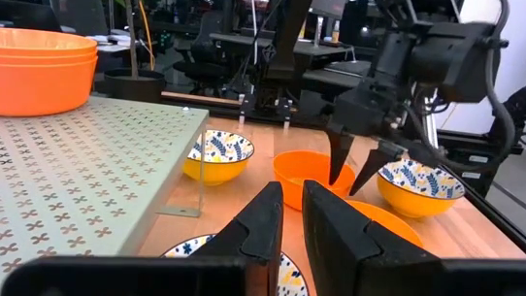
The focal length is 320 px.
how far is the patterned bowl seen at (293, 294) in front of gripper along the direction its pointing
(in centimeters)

Approximately 8.5 centimeters

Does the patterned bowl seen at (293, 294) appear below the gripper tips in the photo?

Yes

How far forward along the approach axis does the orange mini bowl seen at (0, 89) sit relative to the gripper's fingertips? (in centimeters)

Approximately 15.3 centimeters

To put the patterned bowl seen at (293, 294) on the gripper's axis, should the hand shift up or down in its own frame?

Down

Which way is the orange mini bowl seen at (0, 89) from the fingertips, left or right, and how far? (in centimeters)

Left: 22.5 centimeters

